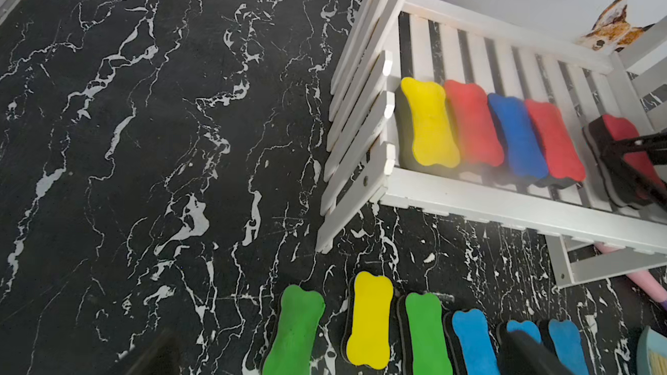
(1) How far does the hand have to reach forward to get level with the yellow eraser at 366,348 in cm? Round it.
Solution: 13 centimetres.
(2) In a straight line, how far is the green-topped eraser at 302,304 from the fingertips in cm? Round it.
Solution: 21 centimetres.
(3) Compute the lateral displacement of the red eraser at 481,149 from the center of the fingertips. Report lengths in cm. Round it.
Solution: 10 centimetres right.
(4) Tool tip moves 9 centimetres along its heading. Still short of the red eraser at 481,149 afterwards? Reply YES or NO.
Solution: YES.
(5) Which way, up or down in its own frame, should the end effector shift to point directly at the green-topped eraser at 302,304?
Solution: Down.
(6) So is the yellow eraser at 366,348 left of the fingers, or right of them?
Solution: Right.
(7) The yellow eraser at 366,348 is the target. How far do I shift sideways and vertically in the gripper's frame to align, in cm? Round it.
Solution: 2 centimetres right, then 18 centimetres down.
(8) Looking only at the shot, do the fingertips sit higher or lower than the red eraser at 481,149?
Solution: Lower.
